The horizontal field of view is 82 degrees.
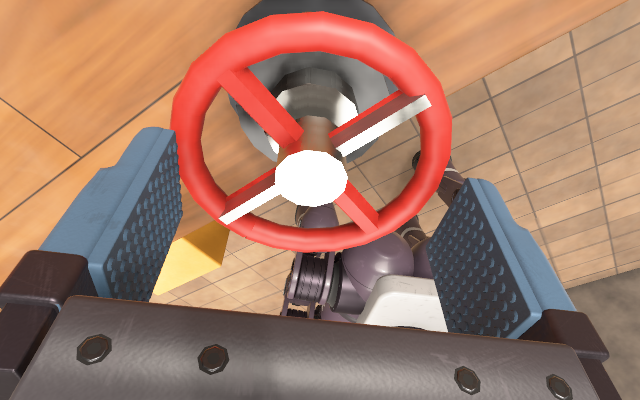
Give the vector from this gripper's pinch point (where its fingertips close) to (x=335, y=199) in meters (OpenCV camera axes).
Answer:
(0.007, 0.001, 0.027)

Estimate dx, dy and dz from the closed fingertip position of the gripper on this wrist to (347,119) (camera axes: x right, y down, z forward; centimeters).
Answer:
(1.3, -3.4, 3.2)

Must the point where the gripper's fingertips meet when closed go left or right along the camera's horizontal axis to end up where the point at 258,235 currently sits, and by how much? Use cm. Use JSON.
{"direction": "left", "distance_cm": 2.8}

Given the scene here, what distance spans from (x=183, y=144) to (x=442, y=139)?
97 mm

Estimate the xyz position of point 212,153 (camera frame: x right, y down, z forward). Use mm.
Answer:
(-68, -30, 235)

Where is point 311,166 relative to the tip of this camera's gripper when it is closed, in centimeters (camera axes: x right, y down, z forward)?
(-0.2, -1.1, 0.5)

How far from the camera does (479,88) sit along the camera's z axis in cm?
103.7

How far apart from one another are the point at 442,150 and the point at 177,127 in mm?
99

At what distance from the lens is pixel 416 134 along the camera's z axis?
1140mm

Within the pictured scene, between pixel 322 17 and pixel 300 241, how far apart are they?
101 mm

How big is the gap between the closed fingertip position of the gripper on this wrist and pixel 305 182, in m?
0.012

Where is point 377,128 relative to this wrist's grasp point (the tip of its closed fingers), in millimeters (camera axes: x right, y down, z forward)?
(21, -25, 2)

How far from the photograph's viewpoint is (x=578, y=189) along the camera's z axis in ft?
4.248

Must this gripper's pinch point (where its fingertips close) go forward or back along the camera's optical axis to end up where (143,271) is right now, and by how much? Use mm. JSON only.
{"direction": "back", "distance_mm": 32}

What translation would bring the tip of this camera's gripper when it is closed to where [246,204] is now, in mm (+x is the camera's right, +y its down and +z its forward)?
(-31, 3, 27)

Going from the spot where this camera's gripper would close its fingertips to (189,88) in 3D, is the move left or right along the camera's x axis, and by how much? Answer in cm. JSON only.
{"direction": "left", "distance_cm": 4.3}

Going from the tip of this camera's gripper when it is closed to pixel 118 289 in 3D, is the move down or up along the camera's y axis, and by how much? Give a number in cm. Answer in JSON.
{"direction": "down", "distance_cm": 2.1}

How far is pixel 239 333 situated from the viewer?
0.205 feet

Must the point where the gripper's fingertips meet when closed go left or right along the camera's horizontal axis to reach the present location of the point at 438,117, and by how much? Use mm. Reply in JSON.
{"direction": "right", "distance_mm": 43}

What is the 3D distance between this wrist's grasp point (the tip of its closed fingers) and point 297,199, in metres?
0.018
